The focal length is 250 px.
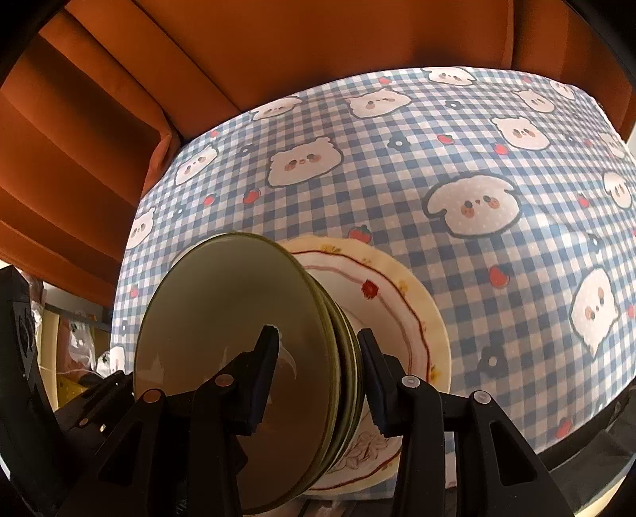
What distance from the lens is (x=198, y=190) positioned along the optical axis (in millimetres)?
346

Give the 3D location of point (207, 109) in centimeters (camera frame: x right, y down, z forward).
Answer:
(-21.2, -31.6, 36.2)

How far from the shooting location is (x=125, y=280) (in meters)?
0.335

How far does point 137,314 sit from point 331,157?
14.12 inches

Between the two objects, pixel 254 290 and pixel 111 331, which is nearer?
pixel 254 290

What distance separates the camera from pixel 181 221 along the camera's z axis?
0.330 meters

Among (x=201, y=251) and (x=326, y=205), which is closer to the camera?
(x=201, y=251)

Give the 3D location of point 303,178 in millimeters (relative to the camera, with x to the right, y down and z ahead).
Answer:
(-16, -115, 283)

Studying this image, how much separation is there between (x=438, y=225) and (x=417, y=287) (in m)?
0.091

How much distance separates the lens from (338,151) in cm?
28.3

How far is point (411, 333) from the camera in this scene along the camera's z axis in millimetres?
143

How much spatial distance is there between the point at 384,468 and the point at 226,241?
16.4 centimetres

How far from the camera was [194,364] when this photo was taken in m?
0.131

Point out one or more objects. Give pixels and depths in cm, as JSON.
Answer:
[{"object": "checked worktop", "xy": [457, 167], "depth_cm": 22.8}, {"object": "cream plate", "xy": [398, 302], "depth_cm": 15.2}]

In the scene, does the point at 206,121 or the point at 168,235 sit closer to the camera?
the point at 168,235

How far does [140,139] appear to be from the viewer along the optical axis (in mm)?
407

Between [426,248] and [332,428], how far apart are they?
0.187m

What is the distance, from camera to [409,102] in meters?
0.287
